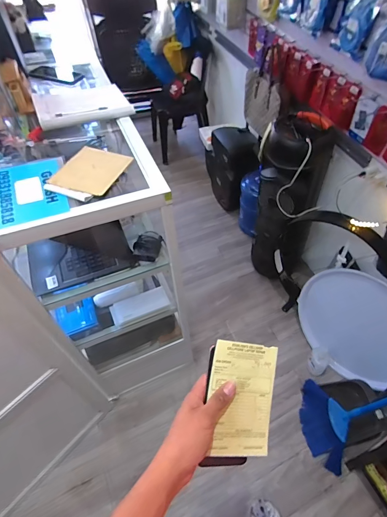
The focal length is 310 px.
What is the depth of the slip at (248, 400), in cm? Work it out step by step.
Opposite edges: (245, 342), (233, 457)
Actual span ≈ 16.9 cm
Span in the image = sqrt((245 - 233)^2 + (457 - 342)^2) = 116 px
Distance from the camera = focal length * actual span / span in the image = 310 * 16.9 / 116 = 45.2 cm
